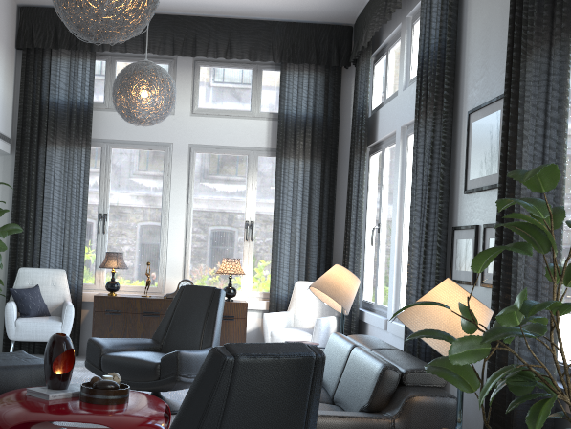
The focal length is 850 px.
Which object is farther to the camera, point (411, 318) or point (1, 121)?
point (1, 121)

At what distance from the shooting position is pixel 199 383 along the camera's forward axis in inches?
94.1

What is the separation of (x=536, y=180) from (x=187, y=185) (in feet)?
20.2

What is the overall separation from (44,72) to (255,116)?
206 cm

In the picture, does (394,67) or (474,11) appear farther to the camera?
(394,67)

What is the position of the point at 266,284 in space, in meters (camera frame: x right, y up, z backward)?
(-0.19, -0.68, -8.24)

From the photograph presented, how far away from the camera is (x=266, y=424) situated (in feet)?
8.07

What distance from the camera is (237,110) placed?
827 cm

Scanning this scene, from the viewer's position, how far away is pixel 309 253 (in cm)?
811

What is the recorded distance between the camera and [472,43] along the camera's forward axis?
4929mm

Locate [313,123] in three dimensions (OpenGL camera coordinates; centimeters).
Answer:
(26, 88, -821)

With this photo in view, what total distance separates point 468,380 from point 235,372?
25.4 inches

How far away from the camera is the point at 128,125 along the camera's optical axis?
320 inches

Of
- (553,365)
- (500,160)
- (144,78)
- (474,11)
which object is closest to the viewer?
(553,365)

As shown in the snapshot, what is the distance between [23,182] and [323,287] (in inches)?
143

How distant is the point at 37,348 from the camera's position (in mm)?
7859

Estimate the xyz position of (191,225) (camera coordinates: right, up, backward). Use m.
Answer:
(-0.91, -0.11, -8.16)

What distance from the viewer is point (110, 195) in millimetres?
8112

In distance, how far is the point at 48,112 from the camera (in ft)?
26.1

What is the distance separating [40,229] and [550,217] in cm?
638

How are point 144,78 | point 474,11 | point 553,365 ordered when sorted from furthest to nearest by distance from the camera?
point 144,78 > point 474,11 > point 553,365

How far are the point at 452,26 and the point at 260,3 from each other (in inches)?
115
